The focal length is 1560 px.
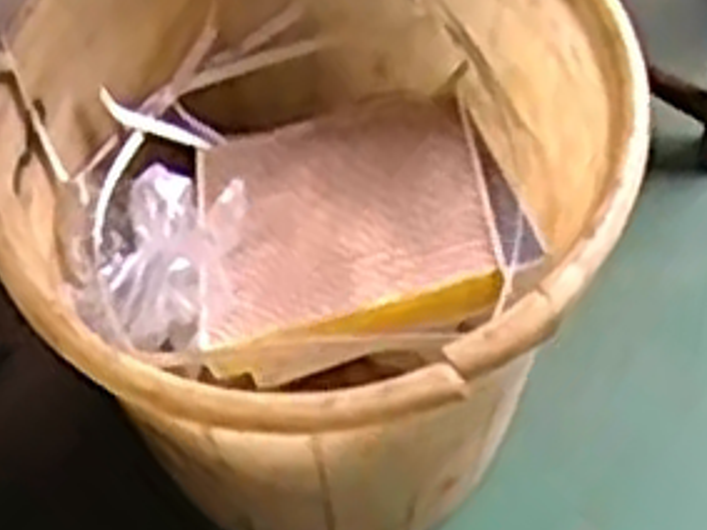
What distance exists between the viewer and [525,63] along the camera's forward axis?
1265 millimetres

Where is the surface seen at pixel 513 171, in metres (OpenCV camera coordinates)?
(0.134, -0.078, 1.330)

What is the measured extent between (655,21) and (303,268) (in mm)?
917

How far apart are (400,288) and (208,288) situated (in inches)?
5.47

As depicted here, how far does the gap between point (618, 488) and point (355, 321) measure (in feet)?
2.065

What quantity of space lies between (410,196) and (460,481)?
10.14 inches

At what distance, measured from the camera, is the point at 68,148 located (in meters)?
1.233

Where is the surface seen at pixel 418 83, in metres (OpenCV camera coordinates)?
(0.056, -0.157, 1.376)

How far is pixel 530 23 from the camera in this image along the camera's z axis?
123.8 cm

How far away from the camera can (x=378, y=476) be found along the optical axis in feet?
4.061

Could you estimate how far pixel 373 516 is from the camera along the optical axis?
1.322 meters

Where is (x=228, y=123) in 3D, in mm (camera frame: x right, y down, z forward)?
(-113, -127, 1419)

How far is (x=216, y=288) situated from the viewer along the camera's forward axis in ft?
3.680

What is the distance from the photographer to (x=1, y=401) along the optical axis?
1416 millimetres

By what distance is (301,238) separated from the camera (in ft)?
3.920

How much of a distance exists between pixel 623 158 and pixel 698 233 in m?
0.588

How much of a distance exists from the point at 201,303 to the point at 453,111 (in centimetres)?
31.7

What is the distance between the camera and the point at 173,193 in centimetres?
125.1
